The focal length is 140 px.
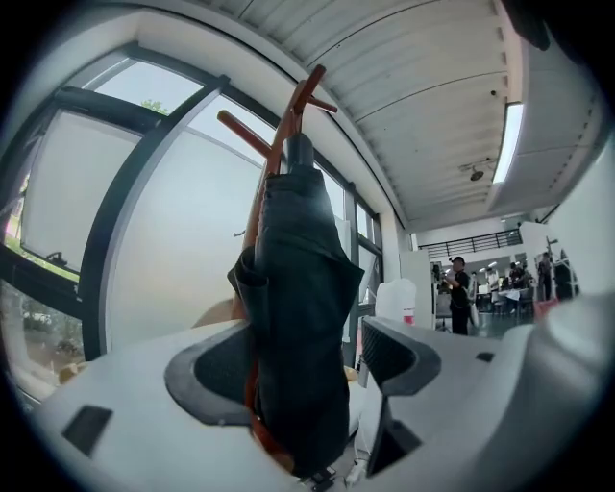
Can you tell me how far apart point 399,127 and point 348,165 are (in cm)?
71.3

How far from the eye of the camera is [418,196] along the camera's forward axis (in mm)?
2090

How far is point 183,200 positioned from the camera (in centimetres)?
52.0

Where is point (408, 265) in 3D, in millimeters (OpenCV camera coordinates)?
(1337, 263, 1731)

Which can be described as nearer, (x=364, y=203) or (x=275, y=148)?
(x=275, y=148)

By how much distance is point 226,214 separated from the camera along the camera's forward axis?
0.666 meters

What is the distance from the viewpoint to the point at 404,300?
0.747 metres

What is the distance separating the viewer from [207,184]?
60.8cm

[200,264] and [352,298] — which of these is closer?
[352,298]

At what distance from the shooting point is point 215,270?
0.593 m

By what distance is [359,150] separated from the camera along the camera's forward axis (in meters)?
1.332

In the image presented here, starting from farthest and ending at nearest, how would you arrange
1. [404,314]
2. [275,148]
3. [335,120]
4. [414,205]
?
[414,205]
[335,120]
[404,314]
[275,148]

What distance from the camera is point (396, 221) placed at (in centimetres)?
220.3

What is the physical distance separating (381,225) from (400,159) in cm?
104.2

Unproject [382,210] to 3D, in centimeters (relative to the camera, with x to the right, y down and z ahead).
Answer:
(120.0, -58.6, 220.4)

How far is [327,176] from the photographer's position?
4.932 feet

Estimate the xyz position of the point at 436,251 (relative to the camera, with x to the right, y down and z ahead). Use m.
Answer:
(5.279, 0.205, 4.901)

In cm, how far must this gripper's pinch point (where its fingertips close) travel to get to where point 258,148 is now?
18.4

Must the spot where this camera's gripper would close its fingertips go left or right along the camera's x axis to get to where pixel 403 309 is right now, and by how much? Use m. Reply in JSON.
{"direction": "right", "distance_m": 0.537}

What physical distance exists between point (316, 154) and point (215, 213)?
45.76 inches

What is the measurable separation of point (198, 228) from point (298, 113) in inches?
25.24

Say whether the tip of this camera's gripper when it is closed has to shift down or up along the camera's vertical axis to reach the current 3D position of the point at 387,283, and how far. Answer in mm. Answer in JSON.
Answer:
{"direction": "down", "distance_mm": 188}

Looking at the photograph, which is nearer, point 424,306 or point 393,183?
point 424,306

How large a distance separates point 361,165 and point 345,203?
463 millimetres

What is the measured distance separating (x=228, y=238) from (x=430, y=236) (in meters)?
6.965

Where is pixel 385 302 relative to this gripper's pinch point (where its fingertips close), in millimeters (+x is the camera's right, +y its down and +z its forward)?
(463, 295, 699)

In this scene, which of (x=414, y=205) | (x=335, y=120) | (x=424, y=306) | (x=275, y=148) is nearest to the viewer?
(x=275, y=148)
